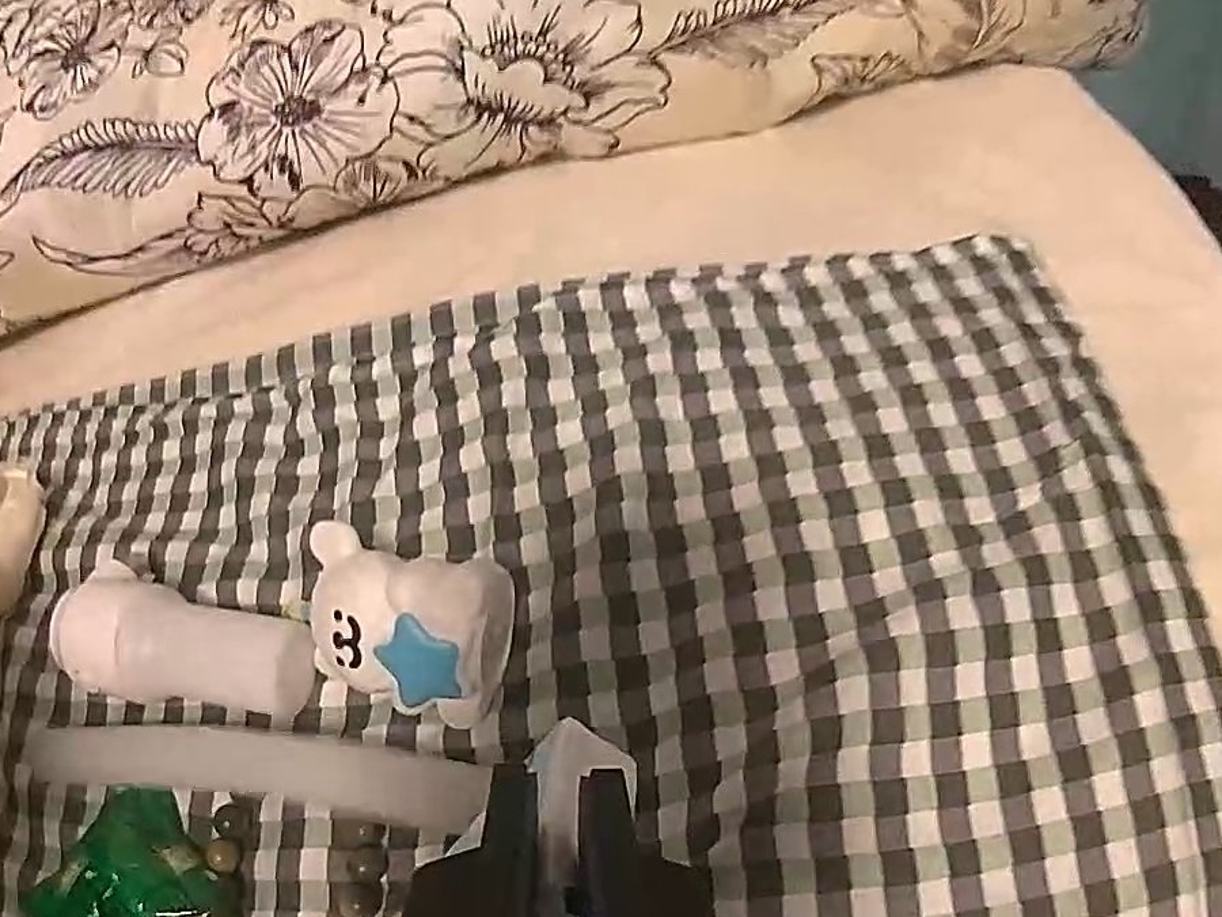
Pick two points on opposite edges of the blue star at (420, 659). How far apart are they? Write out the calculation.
Physical size ≈ 2.6 cm
Edges: (399, 615), (438, 697)
Size in the image = sqrt((438 - 399)^2 + (697 - 615)^2) = 91 px
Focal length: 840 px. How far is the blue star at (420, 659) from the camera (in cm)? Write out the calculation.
Distance = focal length * physical size / size in the image = 840 * 2.6 / 91 = 24.0 cm
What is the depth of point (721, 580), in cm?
25.7
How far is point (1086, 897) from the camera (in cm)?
18.2
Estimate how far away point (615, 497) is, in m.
0.276
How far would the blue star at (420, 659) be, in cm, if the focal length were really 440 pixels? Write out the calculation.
Distance = focal length * physical size / size in the image = 440 * 2.6 / 91 = 12.6 cm
